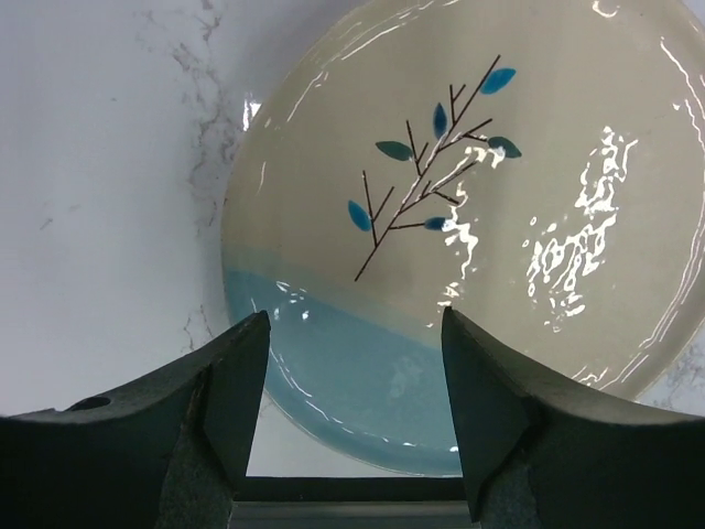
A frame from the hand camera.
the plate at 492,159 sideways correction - 5.3cm to the right
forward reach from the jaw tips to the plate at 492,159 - 5.6cm
